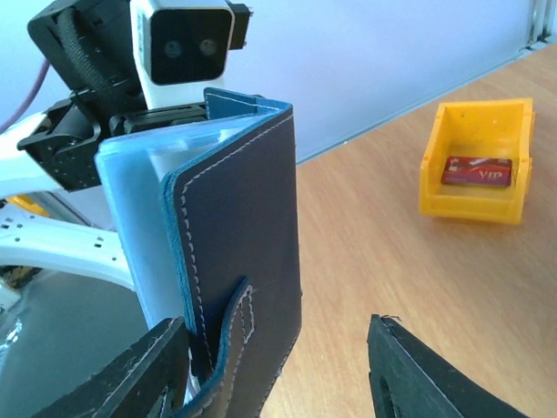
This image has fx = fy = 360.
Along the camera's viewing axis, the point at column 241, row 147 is 107 millimetres out.
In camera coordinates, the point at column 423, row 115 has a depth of 663 millimetres.
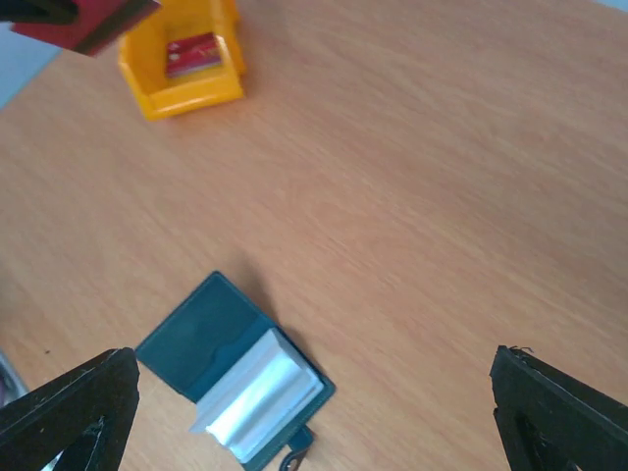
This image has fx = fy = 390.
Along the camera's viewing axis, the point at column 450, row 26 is 438 millimetres out.
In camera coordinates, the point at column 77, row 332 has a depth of 406 millimetres.
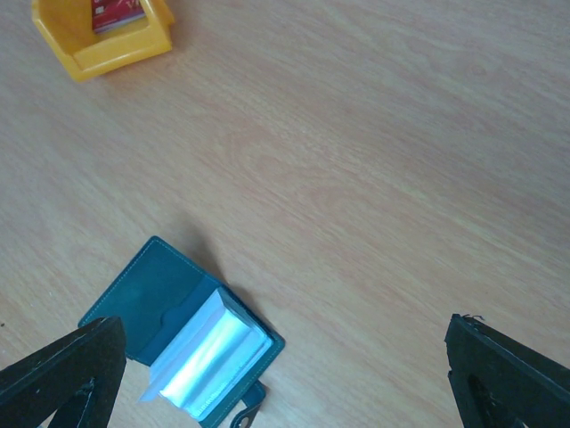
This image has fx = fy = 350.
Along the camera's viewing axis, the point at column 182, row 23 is 407 millimetres out.
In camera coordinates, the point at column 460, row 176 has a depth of 309 millimetres.
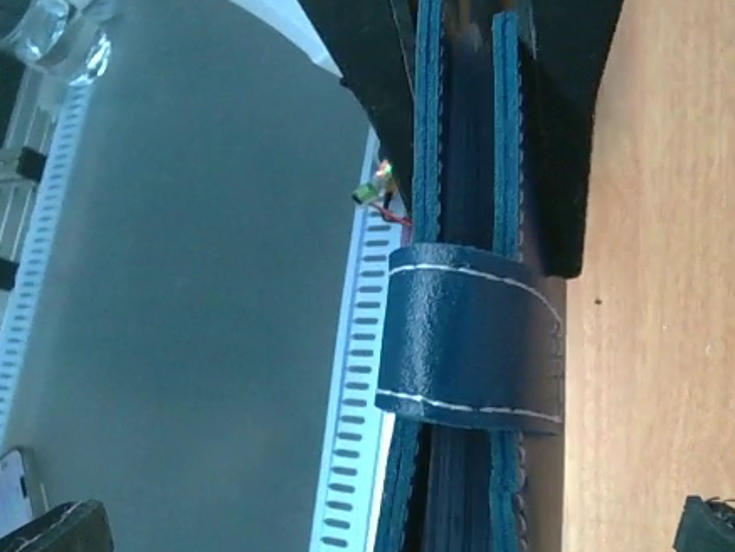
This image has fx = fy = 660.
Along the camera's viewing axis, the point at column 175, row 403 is 505 millimetres out.
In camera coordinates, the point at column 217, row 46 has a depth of 604 millimetres.
